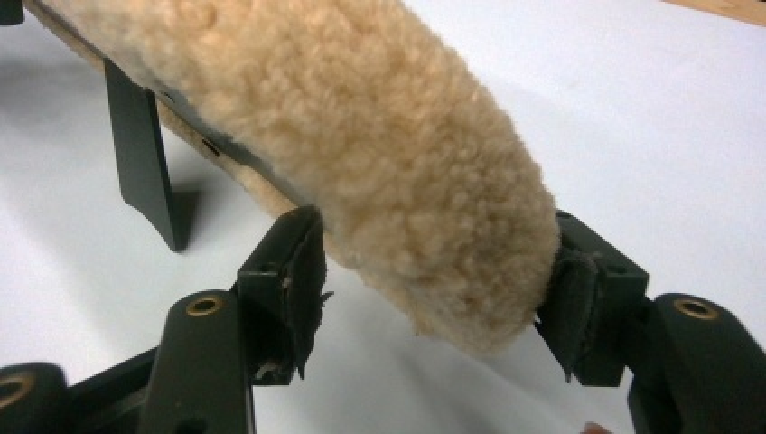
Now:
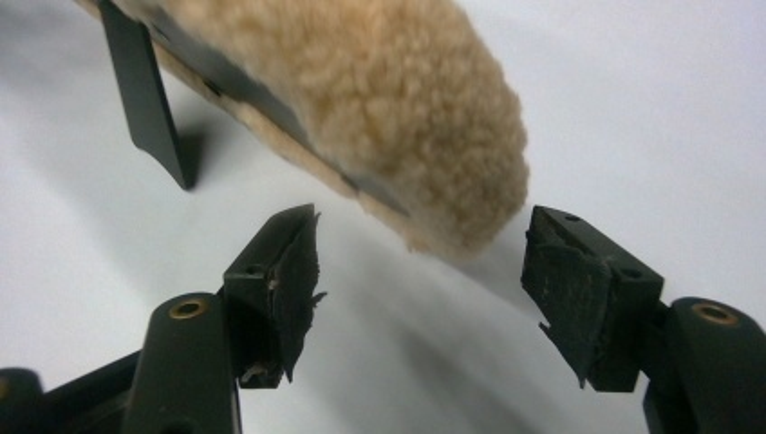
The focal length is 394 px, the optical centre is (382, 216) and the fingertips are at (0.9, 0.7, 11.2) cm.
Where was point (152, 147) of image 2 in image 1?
[143, 205]
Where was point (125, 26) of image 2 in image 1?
[130, 88]
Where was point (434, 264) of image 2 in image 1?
[441, 346]
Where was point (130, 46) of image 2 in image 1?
[133, 105]
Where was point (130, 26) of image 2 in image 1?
[134, 89]
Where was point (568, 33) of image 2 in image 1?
[576, 103]
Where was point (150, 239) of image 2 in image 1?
[133, 305]
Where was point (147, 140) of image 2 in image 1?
[138, 197]
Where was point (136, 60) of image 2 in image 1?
[138, 120]
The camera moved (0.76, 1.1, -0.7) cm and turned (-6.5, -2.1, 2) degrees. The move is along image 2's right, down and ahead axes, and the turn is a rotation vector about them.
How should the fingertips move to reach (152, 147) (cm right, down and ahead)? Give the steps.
Match in image 1: (143, 205)
Lens distortion: small
Without the rotation = (143, 205) rotated by (6.5, 2.1, -2) degrees = (159, 169)
Shift in y = 169 - 147 = 22 px
Pixels from centre = 169 - 216 = -47 px
Depth = (focal length * move down - pixels from centre * move ahead) / shift = (394 * 1.1 - (-47) * (-0.7)) / 22 = (433.4 - 32.9) / 22 = 400.5 / 22 = 18.2 cm
Right of the camera = (x - centre x) * depth / focal length = (152 - 382) * 18.2 / 394 = -10.6 cm
Down from the camera = (y - centre y) * depth / focal length = (147 - 216) * 18.2 / 394 = -3.2 cm
From the fingertips = (right, down, depth) - fingertips = (-10.6, -3.2, 18.2) - (0.9, 0.7, 11.2) = (-11.5, -3.9, 7.0) cm
Is that point where the fingertips would close? no
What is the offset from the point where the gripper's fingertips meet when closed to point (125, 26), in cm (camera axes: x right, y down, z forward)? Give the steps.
Match in image 1: (130, 88)
Lens distortion: small
Without the rotation = (130, 88) rotated by (6.5, 2.1, -2) degrees = (135, 49)
Shift in y = 49 - 26 = 23 px
Pixels from centre = 49 - 216 = -167 px
Depth = (focal length * move down - pixels from centre * move ahead) / shift = (394 * 1.1 - (-167) * (-0.7)) / 23 = (433.4 - 116.9) / 23 = 316.5 / 23 = 13.8 cm
Right of the camera = (x - centre x) * depth / focal length = (125 - 382) * 13.8 / 394 = -9.0 cm
Down from the camera = (y - centre y) * depth / focal length = (26 - 216) * 13.8 / 394 = -6.7 cm
From the fingertips = (right, down, depth) - fingertips = (-9.0, -6.7, 13.8) - (0.9, 0.7, 11.2) = (-9.9, -7.4, 2.6) cm
Is that point where the fingertips would close? no
